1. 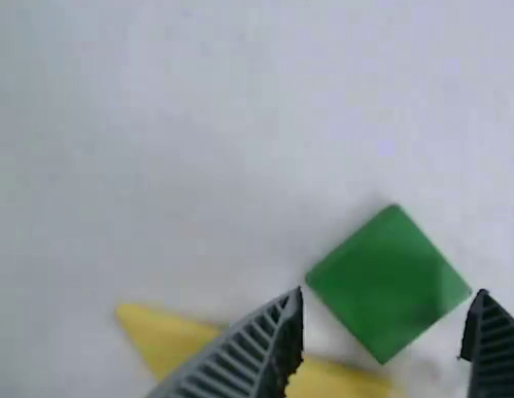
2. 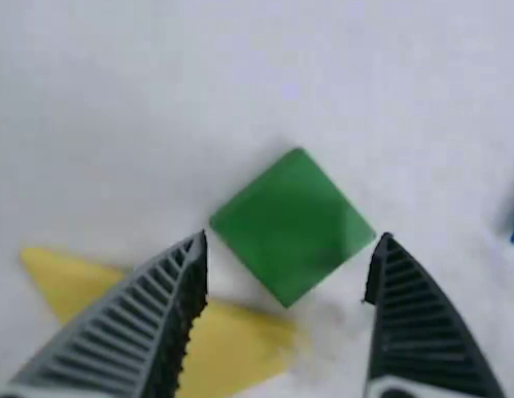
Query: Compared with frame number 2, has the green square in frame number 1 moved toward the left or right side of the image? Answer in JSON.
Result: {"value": "right"}
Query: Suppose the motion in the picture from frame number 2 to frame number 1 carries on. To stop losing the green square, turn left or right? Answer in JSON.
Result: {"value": "right"}
